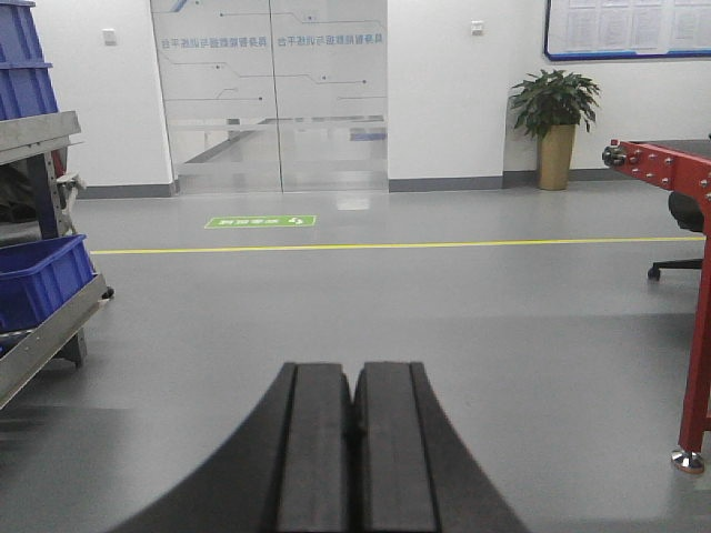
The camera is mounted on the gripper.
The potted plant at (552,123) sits 13.5 ft from the camera.
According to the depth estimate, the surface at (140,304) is 7.9 ft from the camera.
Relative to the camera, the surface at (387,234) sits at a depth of 10.8 ft.
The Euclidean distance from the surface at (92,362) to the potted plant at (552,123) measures 11.6 ft.
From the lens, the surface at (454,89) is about 13.6 ft away.
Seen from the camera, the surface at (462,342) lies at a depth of 6.6 ft.
